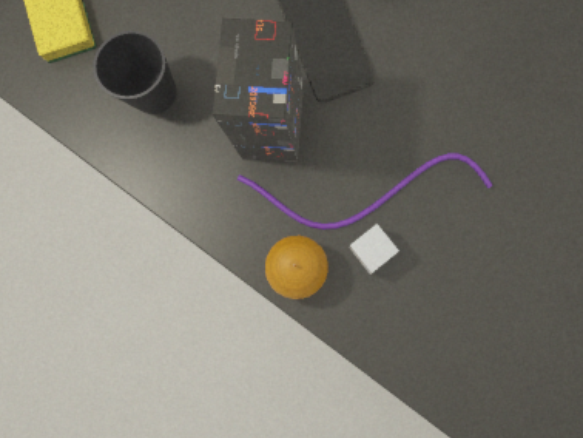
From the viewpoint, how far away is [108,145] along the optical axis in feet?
2.413

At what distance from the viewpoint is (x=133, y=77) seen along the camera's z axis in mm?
729

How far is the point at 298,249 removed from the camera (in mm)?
647

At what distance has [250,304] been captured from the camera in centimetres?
153.2

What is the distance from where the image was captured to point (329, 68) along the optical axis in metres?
0.720

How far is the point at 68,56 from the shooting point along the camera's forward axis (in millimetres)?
750

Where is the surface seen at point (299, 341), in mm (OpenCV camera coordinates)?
(21, 283, 1512)

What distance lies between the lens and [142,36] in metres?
0.658

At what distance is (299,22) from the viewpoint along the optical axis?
730 mm

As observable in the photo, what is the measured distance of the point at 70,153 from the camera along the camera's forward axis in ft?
5.299
